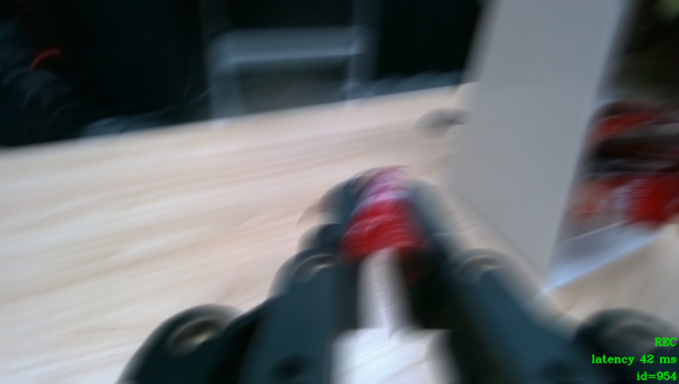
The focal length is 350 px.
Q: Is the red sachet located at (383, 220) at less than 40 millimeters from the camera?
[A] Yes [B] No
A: B
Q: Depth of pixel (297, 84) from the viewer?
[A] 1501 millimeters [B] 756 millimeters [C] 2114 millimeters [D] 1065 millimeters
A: C
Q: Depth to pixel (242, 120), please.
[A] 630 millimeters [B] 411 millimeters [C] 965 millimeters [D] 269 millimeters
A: B
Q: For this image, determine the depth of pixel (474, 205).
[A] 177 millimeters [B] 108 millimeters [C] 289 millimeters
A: C
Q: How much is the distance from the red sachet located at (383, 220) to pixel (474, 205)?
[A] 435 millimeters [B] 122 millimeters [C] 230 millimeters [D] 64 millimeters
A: C
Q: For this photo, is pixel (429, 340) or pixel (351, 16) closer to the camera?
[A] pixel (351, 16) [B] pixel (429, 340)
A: B
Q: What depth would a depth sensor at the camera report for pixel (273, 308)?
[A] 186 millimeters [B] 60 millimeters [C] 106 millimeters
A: B
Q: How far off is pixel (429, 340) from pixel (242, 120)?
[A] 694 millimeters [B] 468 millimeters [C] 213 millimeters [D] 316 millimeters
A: D
